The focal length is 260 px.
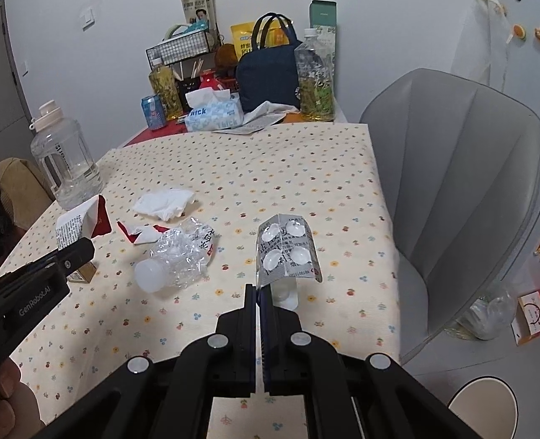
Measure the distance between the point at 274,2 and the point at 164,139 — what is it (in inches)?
26.62

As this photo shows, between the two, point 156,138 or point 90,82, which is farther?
point 90,82

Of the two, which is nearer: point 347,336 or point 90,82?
point 347,336

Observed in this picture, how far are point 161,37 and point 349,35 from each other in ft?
2.479

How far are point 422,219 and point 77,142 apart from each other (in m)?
0.779

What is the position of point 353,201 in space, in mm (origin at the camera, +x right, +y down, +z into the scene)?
(113, -24, 333)

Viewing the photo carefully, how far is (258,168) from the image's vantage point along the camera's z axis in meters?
0.425

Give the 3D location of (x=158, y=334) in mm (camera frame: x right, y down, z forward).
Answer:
(-104, 109, 209)

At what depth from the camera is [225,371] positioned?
0.225 ft

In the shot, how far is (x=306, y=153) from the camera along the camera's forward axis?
0.452 m

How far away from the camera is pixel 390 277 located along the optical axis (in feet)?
0.769

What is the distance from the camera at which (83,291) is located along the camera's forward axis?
0.831 ft

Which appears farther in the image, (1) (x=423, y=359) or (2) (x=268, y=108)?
(1) (x=423, y=359)

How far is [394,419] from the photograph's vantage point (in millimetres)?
43

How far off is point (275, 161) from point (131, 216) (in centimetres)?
25.8

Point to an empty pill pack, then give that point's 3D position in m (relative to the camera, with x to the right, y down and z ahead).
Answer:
(288, 248), at (0.009, 0.014, 0.125)

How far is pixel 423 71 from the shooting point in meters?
0.473

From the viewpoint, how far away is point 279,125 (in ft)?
1.825
